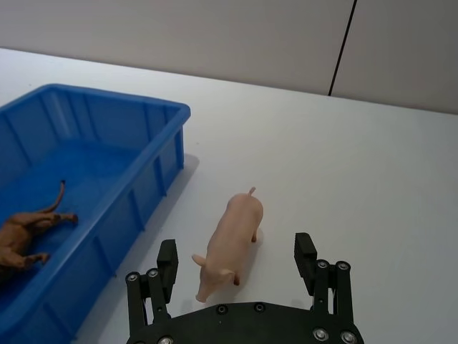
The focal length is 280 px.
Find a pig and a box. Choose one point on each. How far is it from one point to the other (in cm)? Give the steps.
Pig: at (230, 240), depth ≈ 19.8 cm
Box: at (159, 173), depth ≈ 26.3 cm
Gap in the image plane ≈ 8.1 cm
Depth gap = 26.3 - 19.8 = 6.5 cm
Distance = sqrt(gap in the image plane^2 + depth gap^2) = sqrt(8.1^2 + 6.5^2) = 10.4 cm
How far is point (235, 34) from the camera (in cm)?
48.4
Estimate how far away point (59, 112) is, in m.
0.330
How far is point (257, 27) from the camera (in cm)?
46.9
